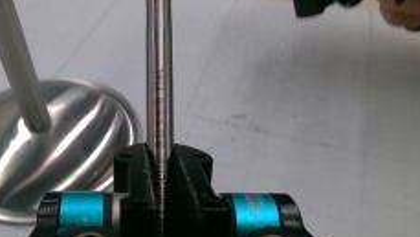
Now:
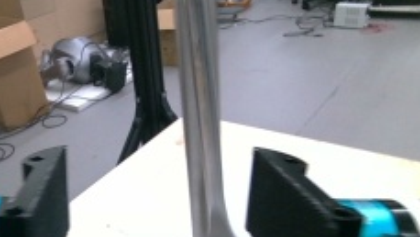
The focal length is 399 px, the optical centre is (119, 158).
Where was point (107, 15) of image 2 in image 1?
out of view
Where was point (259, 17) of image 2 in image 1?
out of view
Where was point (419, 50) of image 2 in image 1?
out of view
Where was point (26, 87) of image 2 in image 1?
out of view
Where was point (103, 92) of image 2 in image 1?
out of view
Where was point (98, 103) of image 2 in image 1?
out of view
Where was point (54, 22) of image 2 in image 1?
out of view
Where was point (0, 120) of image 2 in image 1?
out of view
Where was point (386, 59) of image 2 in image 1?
out of view
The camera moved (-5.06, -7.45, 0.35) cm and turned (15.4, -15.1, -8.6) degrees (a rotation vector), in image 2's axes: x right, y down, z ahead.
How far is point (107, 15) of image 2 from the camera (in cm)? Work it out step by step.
Same point in image 1: out of view, so can't triangulate
Depth by eye ≈ 305.1 cm
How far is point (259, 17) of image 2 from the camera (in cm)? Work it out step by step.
Same point in image 1: out of view, so can't triangulate
Depth by eye ≈ 346.4 cm
